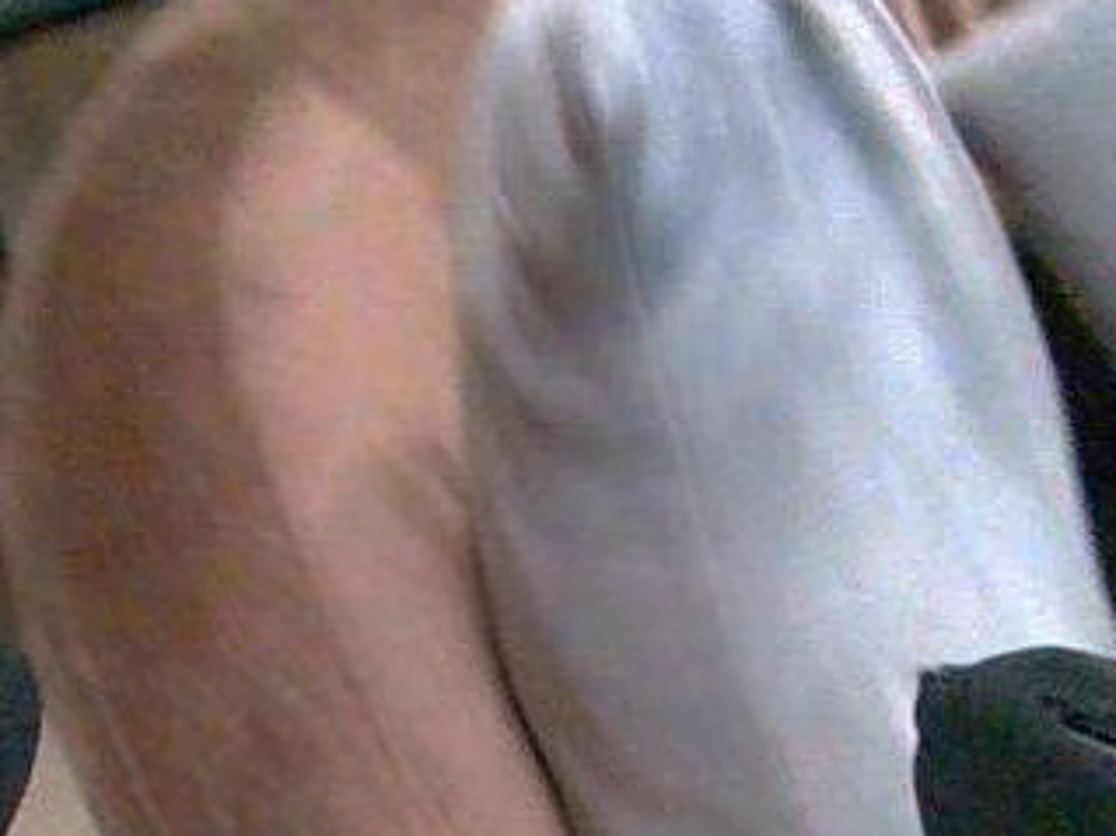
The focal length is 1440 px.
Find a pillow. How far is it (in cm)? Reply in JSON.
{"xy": [774, 473], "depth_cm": 34.4}
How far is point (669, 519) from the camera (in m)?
0.350
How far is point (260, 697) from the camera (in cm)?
40.1
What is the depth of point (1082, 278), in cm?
52.6
